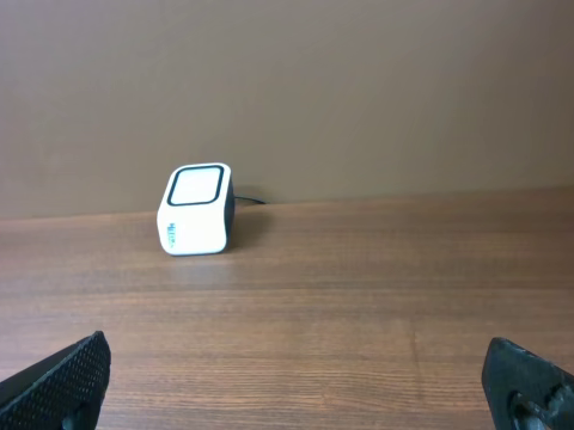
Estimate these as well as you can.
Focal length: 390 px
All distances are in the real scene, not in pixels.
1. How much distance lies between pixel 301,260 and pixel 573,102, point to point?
0.447 m
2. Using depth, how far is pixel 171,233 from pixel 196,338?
0.177 m
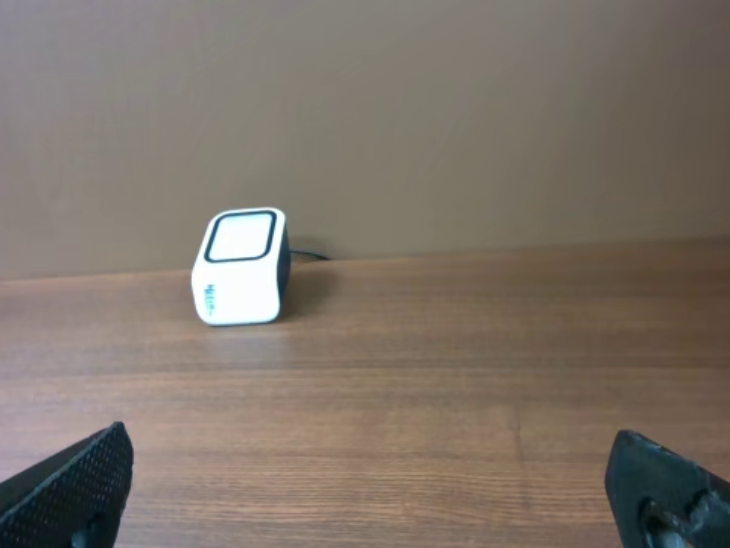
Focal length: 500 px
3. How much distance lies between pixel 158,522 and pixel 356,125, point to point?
0.439 m
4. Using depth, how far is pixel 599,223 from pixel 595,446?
0.352 m
